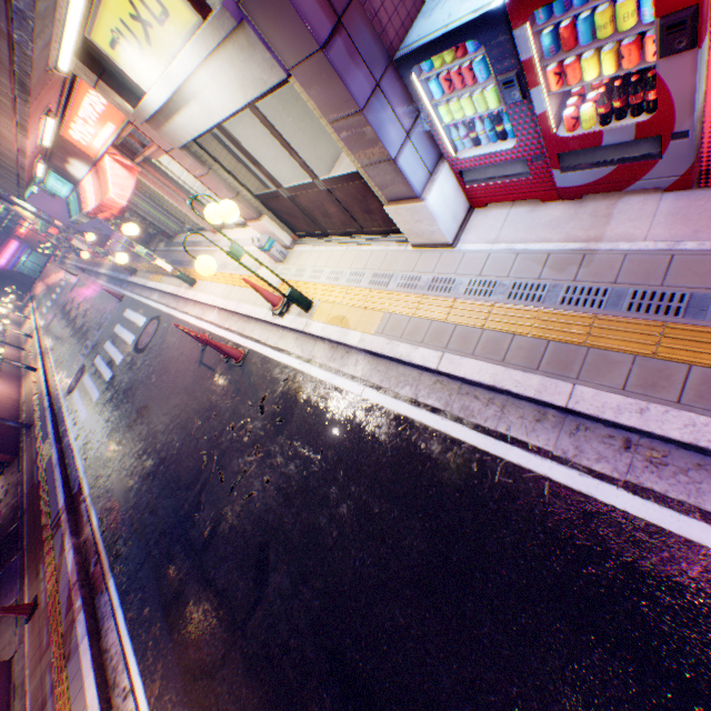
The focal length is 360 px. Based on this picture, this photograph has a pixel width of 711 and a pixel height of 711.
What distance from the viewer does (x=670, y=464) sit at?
271cm

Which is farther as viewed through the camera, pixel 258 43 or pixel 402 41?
pixel 402 41

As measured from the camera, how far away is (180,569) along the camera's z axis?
567 centimetres

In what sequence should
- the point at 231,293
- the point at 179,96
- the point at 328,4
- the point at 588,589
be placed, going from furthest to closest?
the point at 231,293, the point at 179,96, the point at 328,4, the point at 588,589

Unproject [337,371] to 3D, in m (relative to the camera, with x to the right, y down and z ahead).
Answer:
(-0.28, 0.25, 5.43)

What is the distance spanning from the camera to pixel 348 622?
3.69m

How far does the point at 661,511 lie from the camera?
264 centimetres

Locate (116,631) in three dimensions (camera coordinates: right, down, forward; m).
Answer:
(-4.02, 4.64, 5.97)

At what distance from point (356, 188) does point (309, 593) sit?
5.18m

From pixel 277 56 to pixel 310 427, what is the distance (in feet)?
14.2

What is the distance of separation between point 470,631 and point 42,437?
54.3 ft

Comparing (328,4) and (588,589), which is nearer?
(588,589)

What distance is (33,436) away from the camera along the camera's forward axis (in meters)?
14.4

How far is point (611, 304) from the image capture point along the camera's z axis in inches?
128

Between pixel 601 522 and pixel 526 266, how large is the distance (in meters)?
2.60

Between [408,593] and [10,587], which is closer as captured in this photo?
[408,593]

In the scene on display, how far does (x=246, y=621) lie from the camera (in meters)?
4.47

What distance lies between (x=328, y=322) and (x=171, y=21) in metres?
3.80

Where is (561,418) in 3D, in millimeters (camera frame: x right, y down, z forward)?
(1905, 580, 3287)

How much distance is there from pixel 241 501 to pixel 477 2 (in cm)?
636

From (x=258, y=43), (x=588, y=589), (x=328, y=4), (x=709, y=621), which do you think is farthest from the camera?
(x=258, y=43)

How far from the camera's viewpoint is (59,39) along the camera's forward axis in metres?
3.75

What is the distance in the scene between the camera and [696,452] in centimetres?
264
